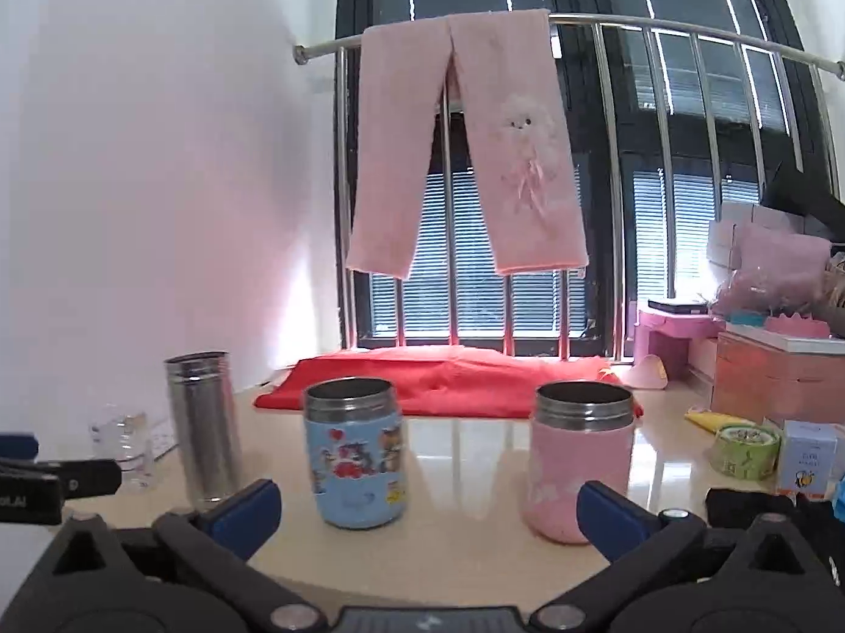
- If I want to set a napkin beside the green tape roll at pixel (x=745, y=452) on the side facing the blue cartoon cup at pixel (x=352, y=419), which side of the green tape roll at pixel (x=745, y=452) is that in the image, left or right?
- left
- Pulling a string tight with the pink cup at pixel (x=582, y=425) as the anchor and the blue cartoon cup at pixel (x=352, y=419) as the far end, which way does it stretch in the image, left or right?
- left
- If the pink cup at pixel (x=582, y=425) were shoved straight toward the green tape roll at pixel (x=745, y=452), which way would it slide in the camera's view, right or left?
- right
